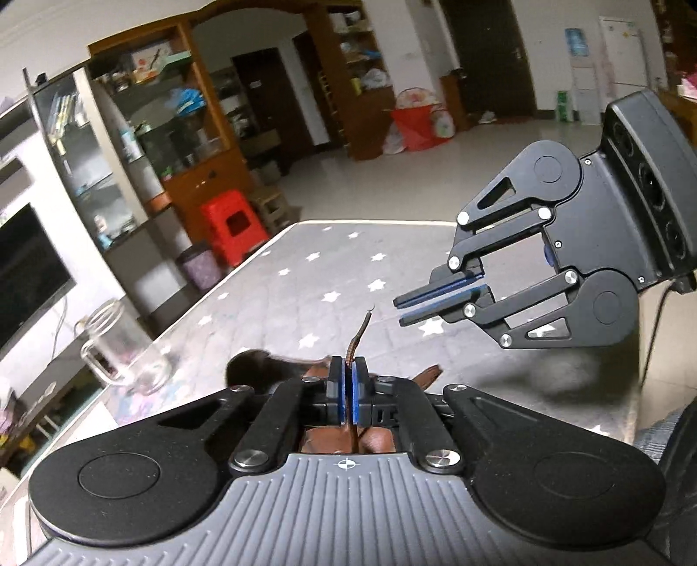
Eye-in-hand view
Is distance camera to the spot at pixel (397,235) smaller than 110 centimetres? Answer: Yes.
How far is the spot at pixel (127,88) to the spot at pixel (365,158)? No need to be exact. Write numbers in words. Answer: Two hundred ninety-four centimetres.
Which is closer to the camera if you compare the spot at pixel (77,193) and the spot at pixel (127,88)? Answer: The spot at pixel (77,193).
The spot at pixel (77,193) is how far from the spot at pixel (505,117)? No need to be exact. Write numbers in words. Answer: Five hundred centimetres.
